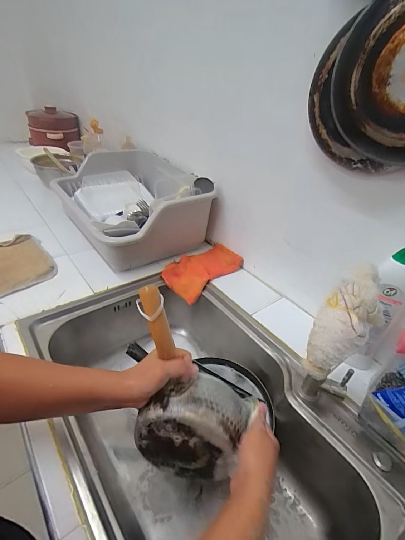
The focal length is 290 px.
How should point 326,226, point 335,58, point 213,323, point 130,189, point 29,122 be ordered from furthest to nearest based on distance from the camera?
point 29,122 > point 130,189 > point 213,323 > point 326,226 > point 335,58

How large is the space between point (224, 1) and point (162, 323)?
1.325ft

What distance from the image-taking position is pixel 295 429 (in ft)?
1.77

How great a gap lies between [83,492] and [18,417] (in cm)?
13.3

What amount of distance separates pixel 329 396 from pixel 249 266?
0.39 m

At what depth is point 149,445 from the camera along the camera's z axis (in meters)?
0.39

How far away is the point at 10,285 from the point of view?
0.68m

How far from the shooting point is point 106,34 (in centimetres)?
75.5

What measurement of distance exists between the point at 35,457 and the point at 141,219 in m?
0.57

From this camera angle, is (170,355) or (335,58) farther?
(335,58)

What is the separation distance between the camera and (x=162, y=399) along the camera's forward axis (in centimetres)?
37.7

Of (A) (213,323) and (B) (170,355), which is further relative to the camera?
(A) (213,323)

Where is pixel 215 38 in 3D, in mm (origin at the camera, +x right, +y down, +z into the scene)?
(21, -368, 452)

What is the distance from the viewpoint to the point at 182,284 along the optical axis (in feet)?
2.52

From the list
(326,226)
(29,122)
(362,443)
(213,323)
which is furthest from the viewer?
(29,122)

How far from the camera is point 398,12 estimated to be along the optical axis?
1.086 feet

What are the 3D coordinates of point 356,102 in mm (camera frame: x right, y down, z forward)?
(212, -231, 393)

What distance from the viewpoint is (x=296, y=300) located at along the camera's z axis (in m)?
0.72

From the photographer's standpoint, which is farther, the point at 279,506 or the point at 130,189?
the point at 130,189

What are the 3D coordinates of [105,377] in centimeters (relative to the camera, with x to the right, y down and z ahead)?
(-12.5, 13.8, 36.7)

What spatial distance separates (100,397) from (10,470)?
529mm

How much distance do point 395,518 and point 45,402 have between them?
49.2 centimetres

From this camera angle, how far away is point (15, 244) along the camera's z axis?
80.0 centimetres
